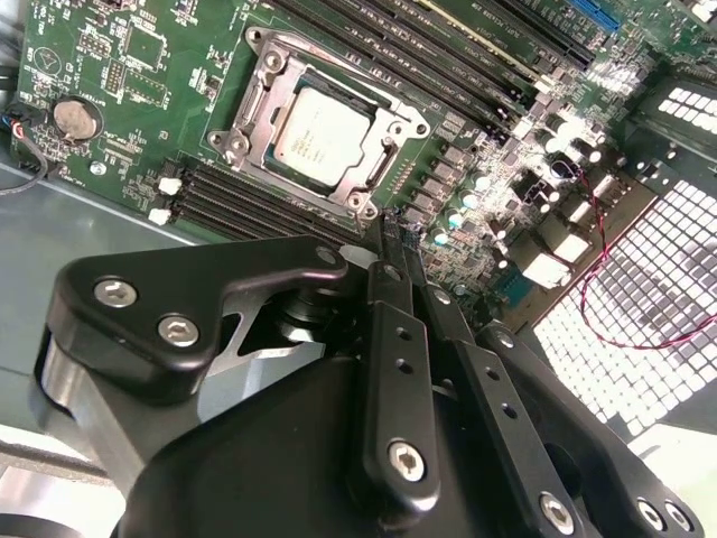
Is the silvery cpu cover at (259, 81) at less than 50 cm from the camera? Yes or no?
Yes.
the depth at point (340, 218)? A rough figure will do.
26 cm.
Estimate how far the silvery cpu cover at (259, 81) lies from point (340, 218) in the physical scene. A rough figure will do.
9 cm.
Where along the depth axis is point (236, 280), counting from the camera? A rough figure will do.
9 cm.
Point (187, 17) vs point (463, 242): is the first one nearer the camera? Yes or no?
Yes.
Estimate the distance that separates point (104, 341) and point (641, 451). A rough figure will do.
20 cm.
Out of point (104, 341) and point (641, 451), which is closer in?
Point (104, 341).
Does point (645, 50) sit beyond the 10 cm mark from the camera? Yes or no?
Yes.
